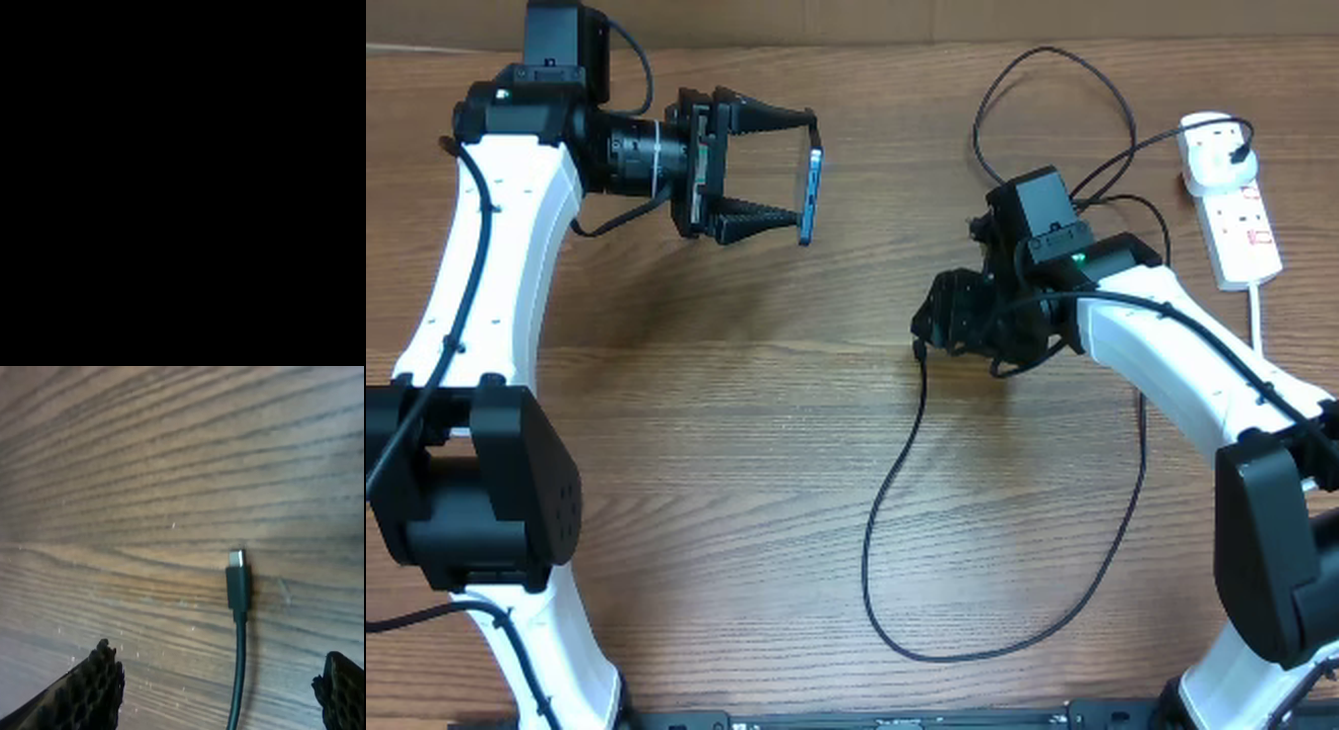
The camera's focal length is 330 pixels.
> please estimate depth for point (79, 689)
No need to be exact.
It's roughly 0.07 metres from the lens.
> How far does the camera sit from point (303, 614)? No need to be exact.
It's roughly 0.14 metres from the lens.
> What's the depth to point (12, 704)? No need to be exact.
The camera is 0.31 metres from point (12, 704).
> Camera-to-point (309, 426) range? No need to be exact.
0.12 metres, roughly.
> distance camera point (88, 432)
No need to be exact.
Roughly 0.19 metres.
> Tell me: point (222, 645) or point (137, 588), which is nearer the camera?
Point (222, 645) is nearer.
